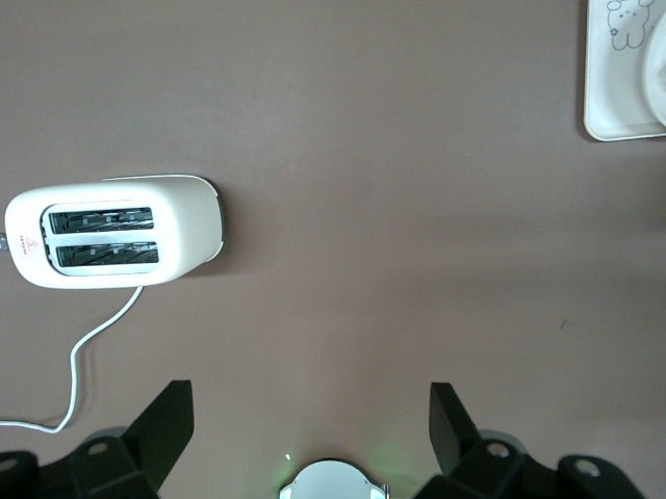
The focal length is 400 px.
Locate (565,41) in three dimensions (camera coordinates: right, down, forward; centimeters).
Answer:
(32.1, -29.9, 56.0)

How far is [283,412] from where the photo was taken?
2.303 ft

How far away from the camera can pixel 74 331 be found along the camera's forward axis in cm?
68.7

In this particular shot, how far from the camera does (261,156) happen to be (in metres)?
0.612

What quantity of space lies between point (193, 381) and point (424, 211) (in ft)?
1.589

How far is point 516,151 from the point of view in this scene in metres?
0.593

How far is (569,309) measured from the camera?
640mm

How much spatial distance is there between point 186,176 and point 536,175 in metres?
0.527

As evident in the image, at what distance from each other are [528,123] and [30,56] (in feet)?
2.433

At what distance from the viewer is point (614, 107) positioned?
570mm

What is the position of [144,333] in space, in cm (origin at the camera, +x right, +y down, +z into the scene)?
(-32.7, 13.5, 68.2)

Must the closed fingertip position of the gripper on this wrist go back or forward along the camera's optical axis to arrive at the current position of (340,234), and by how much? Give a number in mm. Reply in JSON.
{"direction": "forward", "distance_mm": 467}

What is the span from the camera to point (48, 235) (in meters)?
0.489

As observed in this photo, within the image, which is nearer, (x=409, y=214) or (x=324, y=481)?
(x=409, y=214)

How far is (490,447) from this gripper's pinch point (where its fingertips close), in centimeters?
7.7

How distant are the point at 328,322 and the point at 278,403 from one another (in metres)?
0.175

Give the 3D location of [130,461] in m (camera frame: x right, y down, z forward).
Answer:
(-0.054, 0.055, 0.105)

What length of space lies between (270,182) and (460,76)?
0.318 m

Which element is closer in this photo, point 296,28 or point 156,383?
point 296,28

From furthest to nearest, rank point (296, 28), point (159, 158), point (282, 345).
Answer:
point (282, 345)
point (159, 158)
point (296, 28)

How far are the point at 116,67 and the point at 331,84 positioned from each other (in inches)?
12.67

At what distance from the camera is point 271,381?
0.690 meters

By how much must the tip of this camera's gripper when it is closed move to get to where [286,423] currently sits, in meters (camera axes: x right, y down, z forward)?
(-0.077, 0.236, 0.542)

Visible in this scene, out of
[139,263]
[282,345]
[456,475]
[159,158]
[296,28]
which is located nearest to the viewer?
[456,475]

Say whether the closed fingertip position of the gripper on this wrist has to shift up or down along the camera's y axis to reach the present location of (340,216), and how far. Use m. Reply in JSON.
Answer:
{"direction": "up", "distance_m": 0.120}

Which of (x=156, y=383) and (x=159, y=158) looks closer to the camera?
(x=159, y=158)

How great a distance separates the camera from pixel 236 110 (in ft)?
1.967
